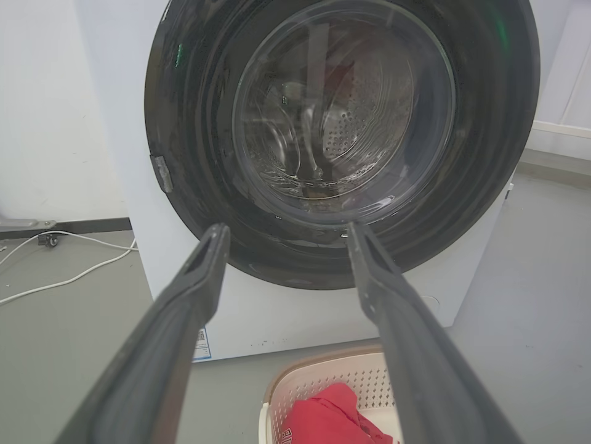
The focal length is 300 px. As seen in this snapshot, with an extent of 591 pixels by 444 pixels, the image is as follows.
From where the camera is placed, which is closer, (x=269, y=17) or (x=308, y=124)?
(x=269, y=17)

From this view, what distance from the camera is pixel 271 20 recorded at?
13.02 inches

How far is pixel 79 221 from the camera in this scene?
1.102 meters

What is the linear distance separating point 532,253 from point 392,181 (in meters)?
0.783

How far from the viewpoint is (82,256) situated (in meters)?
1.002

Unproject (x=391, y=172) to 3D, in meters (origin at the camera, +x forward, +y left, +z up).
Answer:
(0.497, -0.159, 0.082)

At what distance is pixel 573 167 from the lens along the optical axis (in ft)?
4.833

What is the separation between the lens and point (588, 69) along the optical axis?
4.340ft

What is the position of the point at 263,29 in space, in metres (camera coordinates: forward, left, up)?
(0.335, 0.037, 0.220)

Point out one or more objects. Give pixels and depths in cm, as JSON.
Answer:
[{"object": "basket", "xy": [333, 377], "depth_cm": 52.1}]

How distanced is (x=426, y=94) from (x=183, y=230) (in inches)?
16.03

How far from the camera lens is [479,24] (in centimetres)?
33.8

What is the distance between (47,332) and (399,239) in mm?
861

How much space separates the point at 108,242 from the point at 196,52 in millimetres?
962

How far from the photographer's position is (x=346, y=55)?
1.294 feet

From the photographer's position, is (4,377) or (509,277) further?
(509,277)

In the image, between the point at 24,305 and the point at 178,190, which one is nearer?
the point at 178,190

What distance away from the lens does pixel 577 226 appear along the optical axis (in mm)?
1091
